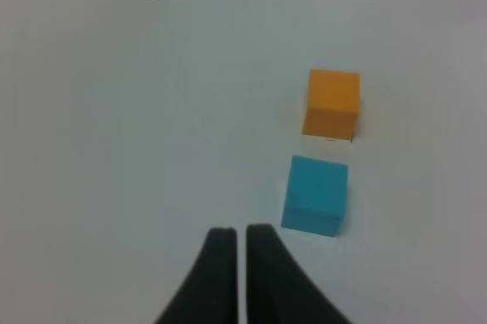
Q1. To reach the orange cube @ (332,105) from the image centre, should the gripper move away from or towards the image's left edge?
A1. away from

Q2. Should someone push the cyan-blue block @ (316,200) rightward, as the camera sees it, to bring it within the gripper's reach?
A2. no

